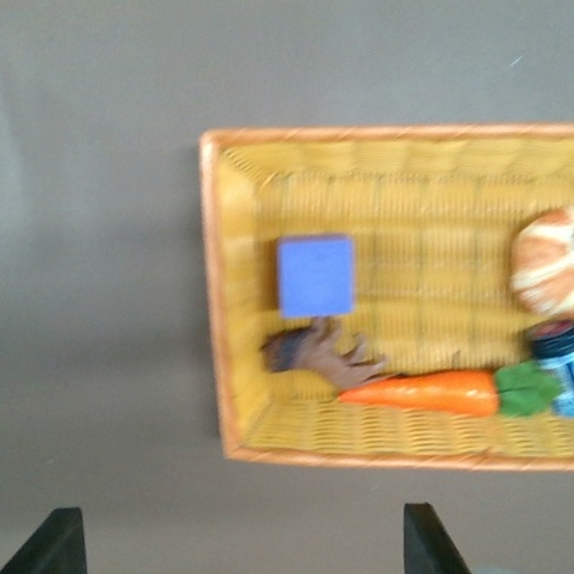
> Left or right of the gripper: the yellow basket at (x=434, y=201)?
right
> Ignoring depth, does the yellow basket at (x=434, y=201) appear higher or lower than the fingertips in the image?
The yellow basket at (x=434, y=201) is higher in the image.
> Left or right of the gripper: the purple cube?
right
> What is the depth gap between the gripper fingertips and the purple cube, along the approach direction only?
Still 28.6 centimeters.
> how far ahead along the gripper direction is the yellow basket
Around 33.2 centimeters forward.
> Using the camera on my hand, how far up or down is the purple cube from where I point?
The purple cube is 6.9 centimeters up.
